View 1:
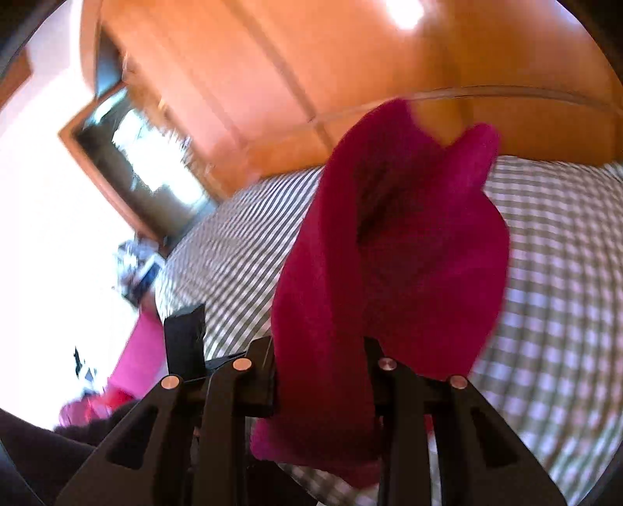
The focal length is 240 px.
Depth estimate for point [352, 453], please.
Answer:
Around 64 mm.
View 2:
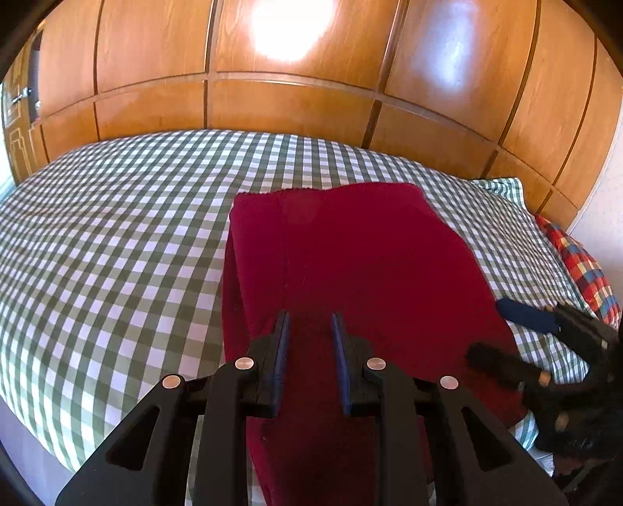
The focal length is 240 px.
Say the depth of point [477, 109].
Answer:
Close to 383 mm.
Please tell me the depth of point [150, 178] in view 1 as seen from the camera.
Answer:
Depth: 2503 mm.
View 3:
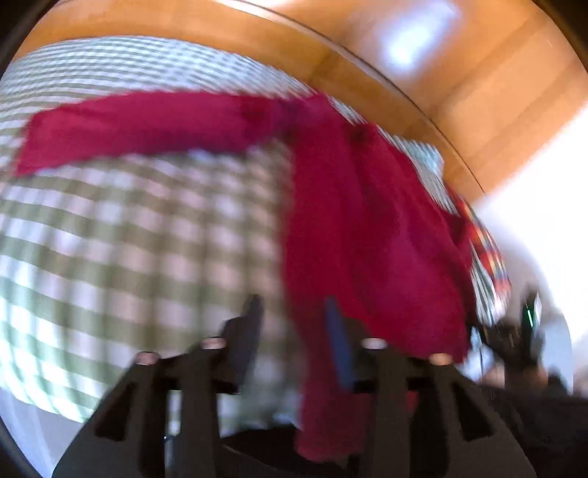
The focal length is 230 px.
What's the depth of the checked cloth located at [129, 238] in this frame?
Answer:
About 121 mm from the camera.
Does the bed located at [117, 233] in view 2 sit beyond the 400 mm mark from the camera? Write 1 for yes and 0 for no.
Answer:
0
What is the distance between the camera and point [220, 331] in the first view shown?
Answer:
About 372 mm from the camera.
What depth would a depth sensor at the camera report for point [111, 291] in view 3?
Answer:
Around 99 mm.
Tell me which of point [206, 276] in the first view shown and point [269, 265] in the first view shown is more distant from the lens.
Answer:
It's point [206, 276] in the first view shown.
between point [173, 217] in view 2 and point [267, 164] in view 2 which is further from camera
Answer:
That's point [267, 164] in view 2.
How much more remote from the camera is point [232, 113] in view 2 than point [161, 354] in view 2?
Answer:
293 mm, approximately.
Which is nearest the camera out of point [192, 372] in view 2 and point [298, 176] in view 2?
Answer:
Closer: point [192, 372] in view 2
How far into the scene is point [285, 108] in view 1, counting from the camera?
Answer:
The camera is 564 mm from point [285, 108] in view 1.
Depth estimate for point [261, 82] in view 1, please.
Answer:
Point [261, 82] in view 1 sits about 518 mm away.
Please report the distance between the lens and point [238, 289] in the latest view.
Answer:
148 mm or so.
